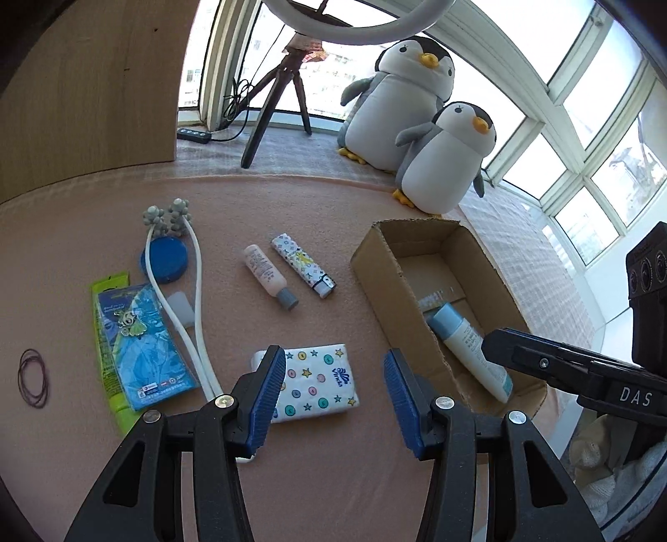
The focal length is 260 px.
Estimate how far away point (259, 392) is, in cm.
8.4
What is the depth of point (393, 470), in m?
0.183
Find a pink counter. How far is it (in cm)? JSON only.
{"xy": [334, 480], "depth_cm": 16.5}
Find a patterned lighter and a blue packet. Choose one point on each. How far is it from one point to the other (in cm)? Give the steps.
Patterned lighter: at (303, 265), depth ≈ 25.8 cm
Blue packet: at (138, 334), depth ≈ 15.6 cm
Difference across the image ≈ 13.7 cm
Depth difference = 25.8 − 15.6 = 10.2 cm
Total distance = √(difference across the image² + depth difference²) = √(13.7² + 10.2²) = 17.1 cm
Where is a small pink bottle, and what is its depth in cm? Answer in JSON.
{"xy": [270, 276], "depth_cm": 22.8}
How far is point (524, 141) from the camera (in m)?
0.597
